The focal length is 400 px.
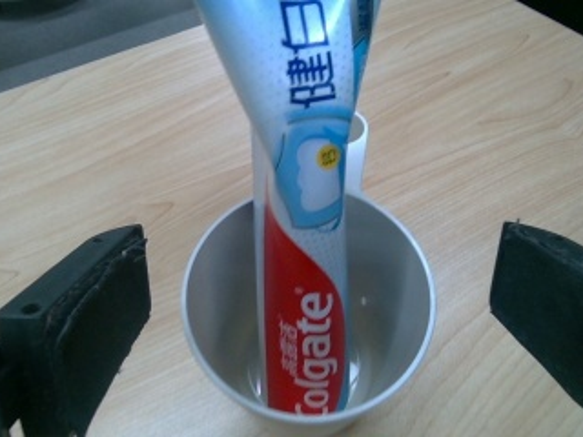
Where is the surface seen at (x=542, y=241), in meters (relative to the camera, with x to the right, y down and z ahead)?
(0.052, 0.005, 0.083)

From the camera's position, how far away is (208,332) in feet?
0.421

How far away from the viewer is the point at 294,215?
0.096 meters

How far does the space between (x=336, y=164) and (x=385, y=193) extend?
0.574ft

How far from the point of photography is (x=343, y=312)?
0.115 metres

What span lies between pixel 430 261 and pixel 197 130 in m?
0.187

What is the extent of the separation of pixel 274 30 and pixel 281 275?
2.36 inches

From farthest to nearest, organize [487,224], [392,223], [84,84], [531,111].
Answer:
[84,84] > [531,111] > [487,224] > [392,223]

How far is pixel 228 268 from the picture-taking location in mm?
139

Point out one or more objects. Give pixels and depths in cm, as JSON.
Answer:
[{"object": "Colgate toothpaste tube", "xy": [303, 226], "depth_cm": 9.6}, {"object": "white cup", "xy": [212, 274], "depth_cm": 13.2}]

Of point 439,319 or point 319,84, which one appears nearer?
point 319,84

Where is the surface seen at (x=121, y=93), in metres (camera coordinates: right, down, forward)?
(-0.140, -0.103, 0.320)

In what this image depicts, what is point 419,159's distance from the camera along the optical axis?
0.899ft

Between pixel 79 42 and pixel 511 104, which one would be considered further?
pixel 79 42

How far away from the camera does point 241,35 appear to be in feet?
0.276

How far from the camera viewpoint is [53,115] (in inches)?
12.04

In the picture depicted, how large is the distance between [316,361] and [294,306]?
0.020 m

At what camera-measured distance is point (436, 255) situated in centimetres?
23.2
